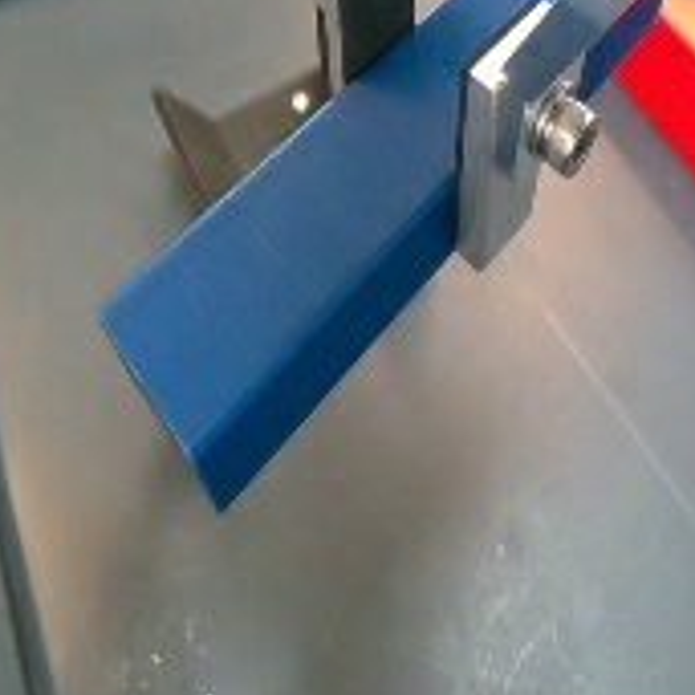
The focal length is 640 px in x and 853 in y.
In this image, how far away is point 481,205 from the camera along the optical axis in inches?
4.71

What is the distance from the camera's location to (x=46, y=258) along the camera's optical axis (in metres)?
0.34

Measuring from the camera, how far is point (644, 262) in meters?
0.32

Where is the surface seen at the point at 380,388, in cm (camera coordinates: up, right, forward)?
(-1.4, 1.6, 29.8)

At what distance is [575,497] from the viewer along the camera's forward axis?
26.9cm

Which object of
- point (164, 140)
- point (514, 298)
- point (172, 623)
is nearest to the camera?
point (172, 623)

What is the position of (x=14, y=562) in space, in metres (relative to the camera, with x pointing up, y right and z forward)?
(-0.065, -0.135, 0.274)

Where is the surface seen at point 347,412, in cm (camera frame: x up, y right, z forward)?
(-2.2, 0.1, 29.3)

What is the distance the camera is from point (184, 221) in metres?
0.34

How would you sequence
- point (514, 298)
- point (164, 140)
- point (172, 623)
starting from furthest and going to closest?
point (164, 140), point (514, 298), point (172, 623)

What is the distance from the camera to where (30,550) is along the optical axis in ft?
0.90

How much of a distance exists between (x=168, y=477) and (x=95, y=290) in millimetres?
92

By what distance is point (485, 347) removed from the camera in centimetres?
30.4

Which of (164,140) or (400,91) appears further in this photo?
(164,140)

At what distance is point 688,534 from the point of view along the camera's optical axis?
26.0 cm

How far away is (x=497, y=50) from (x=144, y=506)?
22.5 cm

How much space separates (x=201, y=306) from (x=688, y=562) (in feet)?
0.75

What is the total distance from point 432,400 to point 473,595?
0.224ft

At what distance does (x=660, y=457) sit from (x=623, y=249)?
0.09 m

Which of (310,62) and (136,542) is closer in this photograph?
(136,542)

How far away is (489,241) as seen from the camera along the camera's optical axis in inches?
5.01

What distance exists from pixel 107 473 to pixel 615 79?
0.33 m
